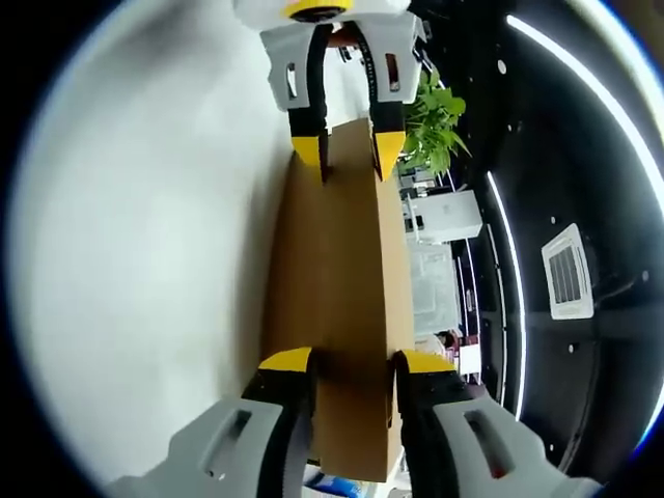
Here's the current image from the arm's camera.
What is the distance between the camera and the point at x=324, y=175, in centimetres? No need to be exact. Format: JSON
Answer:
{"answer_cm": 17}
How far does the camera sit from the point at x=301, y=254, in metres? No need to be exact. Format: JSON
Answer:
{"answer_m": 0.15}
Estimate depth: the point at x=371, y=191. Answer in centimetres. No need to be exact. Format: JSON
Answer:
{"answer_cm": 14}
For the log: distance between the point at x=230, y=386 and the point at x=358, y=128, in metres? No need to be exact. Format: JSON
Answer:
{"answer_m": 0.23}
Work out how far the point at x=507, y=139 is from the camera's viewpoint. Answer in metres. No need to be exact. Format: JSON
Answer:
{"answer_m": 2.49}
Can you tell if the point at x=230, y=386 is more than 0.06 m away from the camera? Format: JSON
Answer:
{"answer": true}
